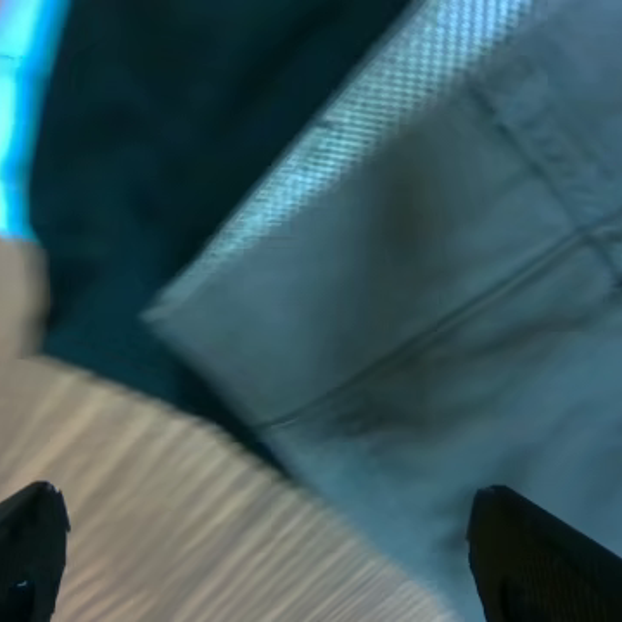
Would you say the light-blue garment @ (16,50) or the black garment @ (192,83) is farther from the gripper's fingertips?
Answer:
The light-blue garment.
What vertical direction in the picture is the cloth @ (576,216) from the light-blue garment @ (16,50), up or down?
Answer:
Down.
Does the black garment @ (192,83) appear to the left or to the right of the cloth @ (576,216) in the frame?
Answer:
Left.
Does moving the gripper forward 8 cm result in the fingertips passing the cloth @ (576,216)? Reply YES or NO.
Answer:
YES.
